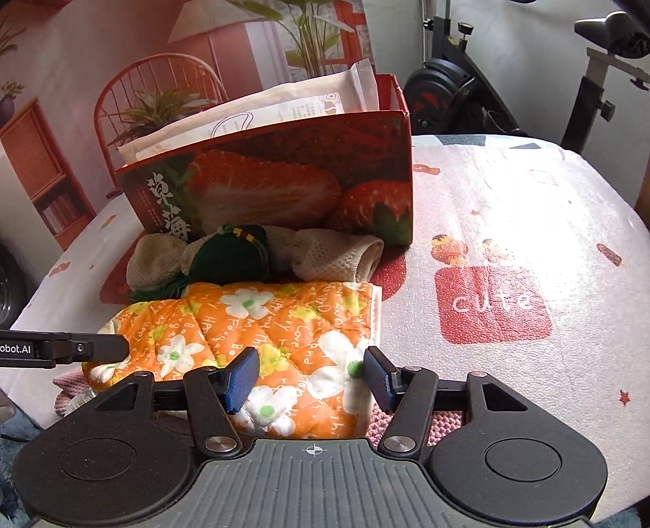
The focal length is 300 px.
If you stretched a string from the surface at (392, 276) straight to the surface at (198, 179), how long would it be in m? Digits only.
0.201
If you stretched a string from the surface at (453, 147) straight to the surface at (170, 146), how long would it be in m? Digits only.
0.416
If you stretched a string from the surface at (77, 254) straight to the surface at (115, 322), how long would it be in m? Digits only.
0.398
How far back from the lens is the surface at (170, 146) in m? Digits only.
0.251
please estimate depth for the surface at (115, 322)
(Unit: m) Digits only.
0.204
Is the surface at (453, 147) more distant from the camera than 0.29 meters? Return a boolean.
True
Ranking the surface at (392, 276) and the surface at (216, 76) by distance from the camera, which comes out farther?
surface at (216, 76)
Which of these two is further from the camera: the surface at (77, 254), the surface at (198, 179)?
surface at (77, 254)
